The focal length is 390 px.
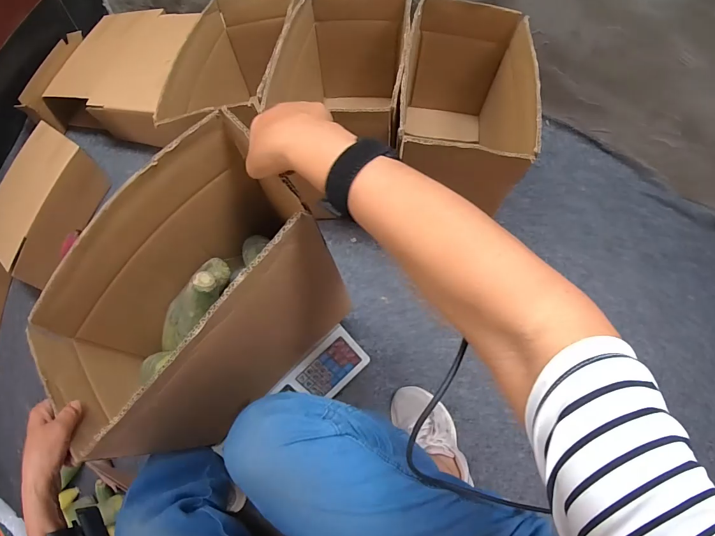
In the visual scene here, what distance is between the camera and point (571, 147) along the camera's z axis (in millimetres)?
817

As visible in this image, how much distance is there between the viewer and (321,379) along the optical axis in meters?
0.670

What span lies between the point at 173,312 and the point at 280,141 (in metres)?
0.368

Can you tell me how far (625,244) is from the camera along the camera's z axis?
0.739 m

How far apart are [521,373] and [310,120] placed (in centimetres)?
23.3

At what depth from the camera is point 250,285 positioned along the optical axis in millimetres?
331

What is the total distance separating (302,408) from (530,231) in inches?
24.71

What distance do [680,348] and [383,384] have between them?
2.220 feet

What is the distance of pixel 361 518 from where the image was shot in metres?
0.296

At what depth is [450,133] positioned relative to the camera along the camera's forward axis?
0.848m

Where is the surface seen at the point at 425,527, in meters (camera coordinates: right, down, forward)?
(0.052, 0.249, 0.316)

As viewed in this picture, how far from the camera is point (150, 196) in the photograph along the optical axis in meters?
0.421

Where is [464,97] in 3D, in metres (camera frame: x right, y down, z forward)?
(0.217, -0.390, 0.803)

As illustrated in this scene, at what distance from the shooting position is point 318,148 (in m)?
0.264

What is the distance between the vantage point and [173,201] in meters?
0.454

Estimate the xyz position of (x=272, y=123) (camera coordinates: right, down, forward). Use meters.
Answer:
(-0.076, -0.120, 0.308)
